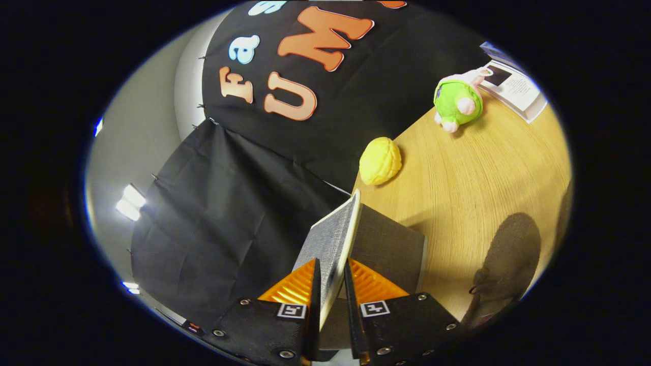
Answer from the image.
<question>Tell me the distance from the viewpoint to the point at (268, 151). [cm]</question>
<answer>110.8</answer>
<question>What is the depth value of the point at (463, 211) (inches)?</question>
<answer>8.5</answer>
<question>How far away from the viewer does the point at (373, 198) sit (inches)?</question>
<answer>22.0</answer>
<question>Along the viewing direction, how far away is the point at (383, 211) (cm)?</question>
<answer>46.0</answer>
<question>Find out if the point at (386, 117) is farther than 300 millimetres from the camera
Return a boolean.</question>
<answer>true</answer>
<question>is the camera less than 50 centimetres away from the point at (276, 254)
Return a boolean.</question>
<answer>false</answer>
